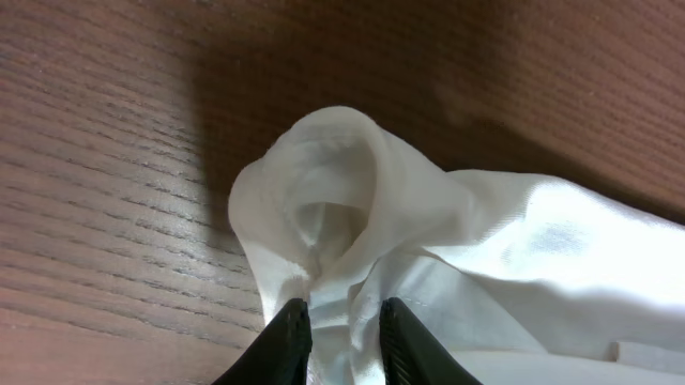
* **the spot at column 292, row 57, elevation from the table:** 0cm.
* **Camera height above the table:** 10cm.
